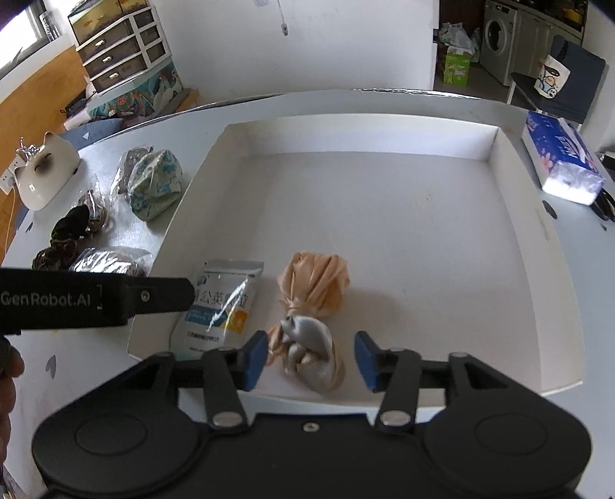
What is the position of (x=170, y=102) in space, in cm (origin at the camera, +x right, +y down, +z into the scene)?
(-65.6, -75.3, 103.2)

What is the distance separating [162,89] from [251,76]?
1.360 ft

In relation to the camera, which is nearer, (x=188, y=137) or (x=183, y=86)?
(x=188, y=137)

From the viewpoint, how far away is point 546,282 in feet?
0.587

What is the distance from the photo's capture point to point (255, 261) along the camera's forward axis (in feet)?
0.797

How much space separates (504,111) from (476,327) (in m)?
0.388

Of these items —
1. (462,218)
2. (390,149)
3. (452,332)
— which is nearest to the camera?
(452,332)

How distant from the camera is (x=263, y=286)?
0.240 m

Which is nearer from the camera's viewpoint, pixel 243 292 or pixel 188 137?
pixel 243 292

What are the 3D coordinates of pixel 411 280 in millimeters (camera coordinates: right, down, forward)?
(80, 11, 225)

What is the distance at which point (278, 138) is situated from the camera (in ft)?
1.029

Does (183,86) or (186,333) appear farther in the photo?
(183,86)

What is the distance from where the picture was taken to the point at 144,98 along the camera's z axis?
86.8cm

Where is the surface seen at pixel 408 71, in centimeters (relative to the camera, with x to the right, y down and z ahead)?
(41.0, -85.4, 98.7)

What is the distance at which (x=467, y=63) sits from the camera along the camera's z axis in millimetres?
1636

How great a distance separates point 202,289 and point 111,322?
15.3cm

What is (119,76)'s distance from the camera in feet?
2.617

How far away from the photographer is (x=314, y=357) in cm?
17.1

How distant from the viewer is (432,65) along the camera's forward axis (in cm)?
94.5

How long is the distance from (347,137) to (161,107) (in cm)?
113.4

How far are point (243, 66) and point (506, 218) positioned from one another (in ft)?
4.191

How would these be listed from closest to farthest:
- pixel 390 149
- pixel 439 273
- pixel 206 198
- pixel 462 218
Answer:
1. pixel 439 273
2. pixel 462 218
3. pixel 206 198
4. pixel 390 149

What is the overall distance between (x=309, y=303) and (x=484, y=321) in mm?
141
